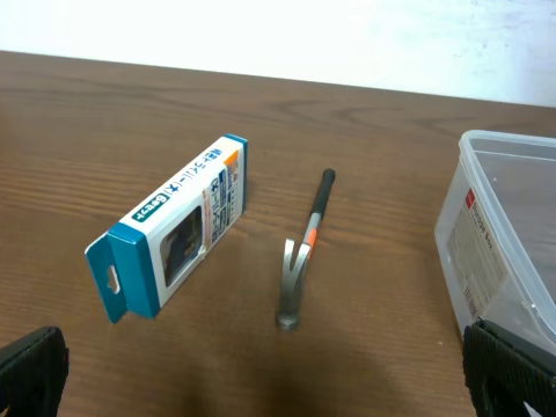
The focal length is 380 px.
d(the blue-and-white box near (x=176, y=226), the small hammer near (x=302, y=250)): 8.3 cm.
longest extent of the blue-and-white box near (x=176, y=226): 14.4 cm.
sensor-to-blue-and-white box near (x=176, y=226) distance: 24.4 cm.
